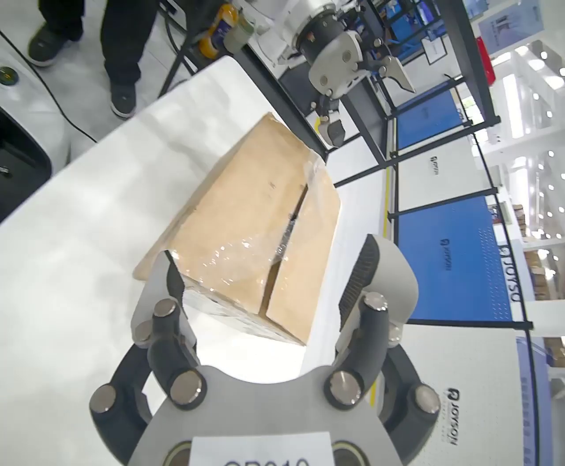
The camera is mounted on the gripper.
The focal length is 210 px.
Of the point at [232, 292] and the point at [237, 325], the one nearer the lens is the point at [232, 292].
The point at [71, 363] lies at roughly 263 mm from the camera.
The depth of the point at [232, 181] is 285 mm.
